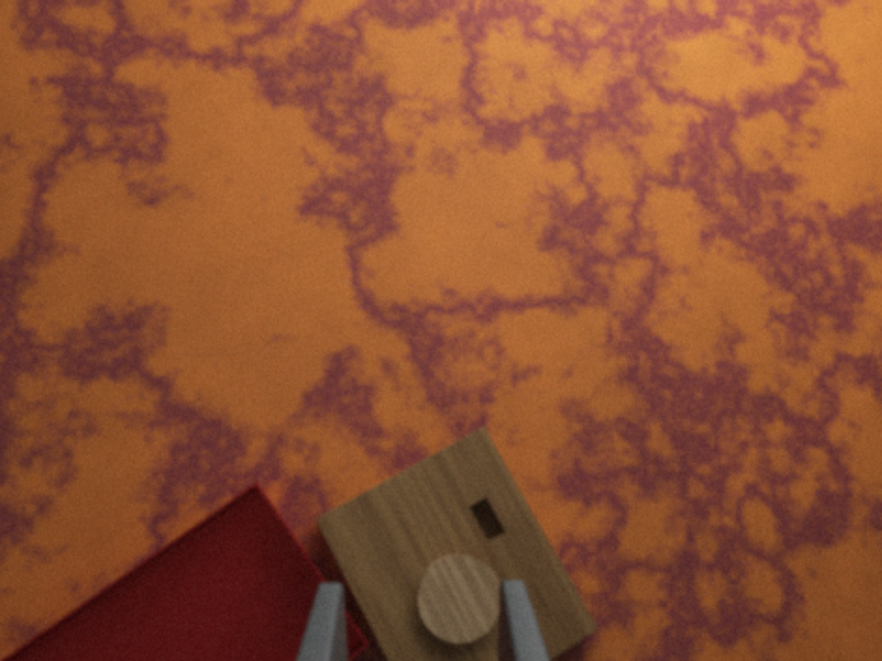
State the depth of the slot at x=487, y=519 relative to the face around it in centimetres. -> 1.0 cm
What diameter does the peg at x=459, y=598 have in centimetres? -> 4.5 cm
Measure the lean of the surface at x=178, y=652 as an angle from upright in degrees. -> 90 degrees
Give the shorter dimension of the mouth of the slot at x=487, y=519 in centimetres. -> 1.2 cm
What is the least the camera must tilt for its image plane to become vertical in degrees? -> 71 degrees
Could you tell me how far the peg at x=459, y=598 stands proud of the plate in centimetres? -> 0.7 cm
